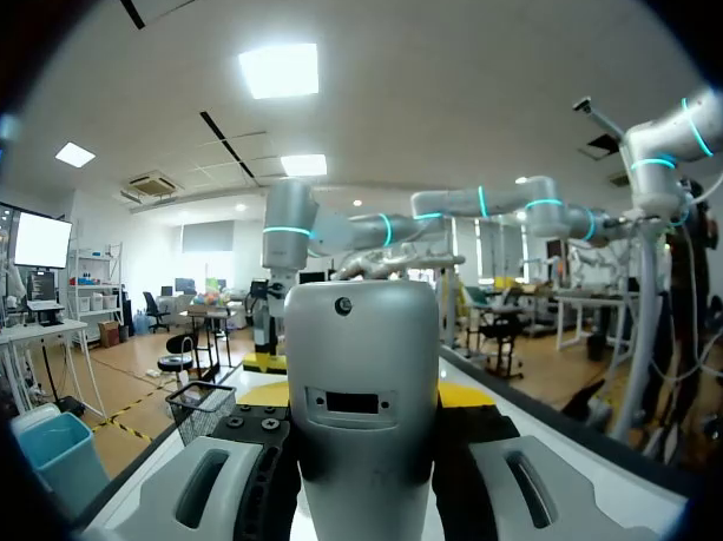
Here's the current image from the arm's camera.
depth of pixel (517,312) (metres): 1.998
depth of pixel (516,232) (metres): 4.532
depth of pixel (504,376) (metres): 1.971
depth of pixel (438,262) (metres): 2.079
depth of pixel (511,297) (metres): 2.637
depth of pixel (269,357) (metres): 0.490
